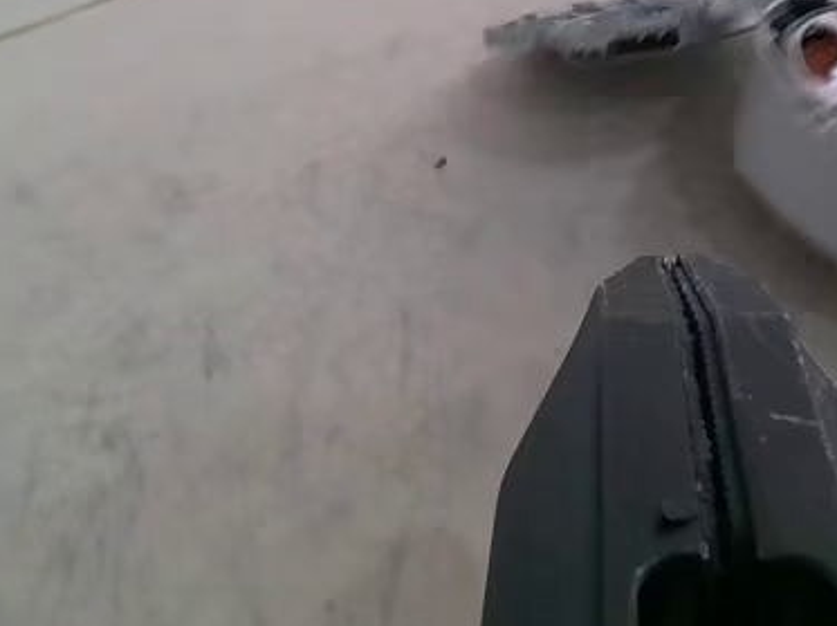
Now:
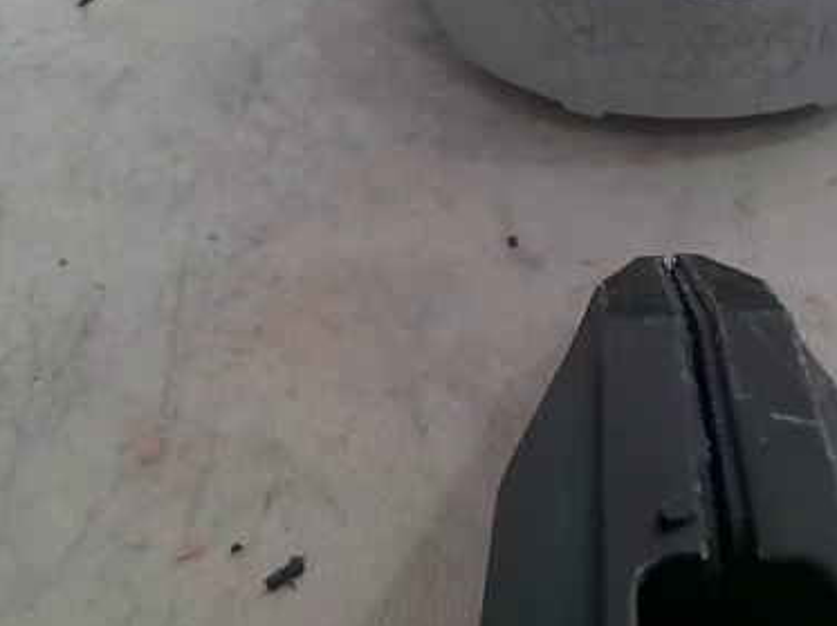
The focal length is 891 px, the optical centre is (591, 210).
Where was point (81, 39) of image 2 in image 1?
[444, 195]
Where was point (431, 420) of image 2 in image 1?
hidden
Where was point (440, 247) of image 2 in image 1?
hidden
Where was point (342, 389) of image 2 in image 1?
hidden
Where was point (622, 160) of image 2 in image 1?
out of view
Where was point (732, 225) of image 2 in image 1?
out of view
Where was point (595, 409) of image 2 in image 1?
on the gripper
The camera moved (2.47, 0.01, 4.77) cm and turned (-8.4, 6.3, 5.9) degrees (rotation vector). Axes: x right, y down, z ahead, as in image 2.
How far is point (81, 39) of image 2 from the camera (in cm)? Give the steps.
Match in image 1: (444, 195)
Lens distortion: small
Corrected for the turn = (444, 195) rotated by (8.4, -6.3, -5.9) degrees = (331, 82)
Disparity in x = 331 - 81 = 250 px
Pixels from centre = 331 - 591 = -260 px
Depth = (focal length · move right - pixels from centre · move ahead) / disparity = (891 · 2.47 - (-260) · 4.77) / 250 = (2200.77 - (-1240.2)) / 250 = 3440.97 / 250 = 13.8 cm
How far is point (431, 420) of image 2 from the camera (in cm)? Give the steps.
Match in image 1: hidden, so can't triangulate
Depth ≈ 8.8 cm
